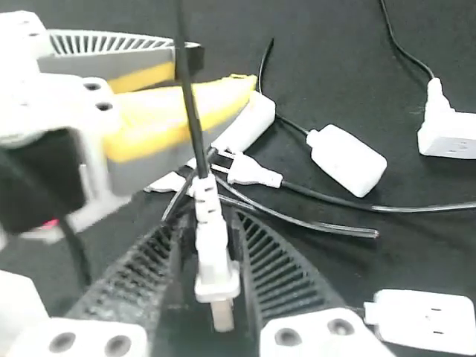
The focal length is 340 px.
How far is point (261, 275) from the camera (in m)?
0.10
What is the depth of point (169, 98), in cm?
11.3
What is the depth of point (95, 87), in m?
0.10
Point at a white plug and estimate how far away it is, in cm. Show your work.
Location: (344, 158)
Edges: (310, 130), (377, 182)
Size in pixels = √((377 - 310)² + (182 - 130)²) = 85 px
True size ≈ 5.8 cm
Depth = focal length × true size / size in pixels = 340 × 5.8 / 85 = 23.2 cm
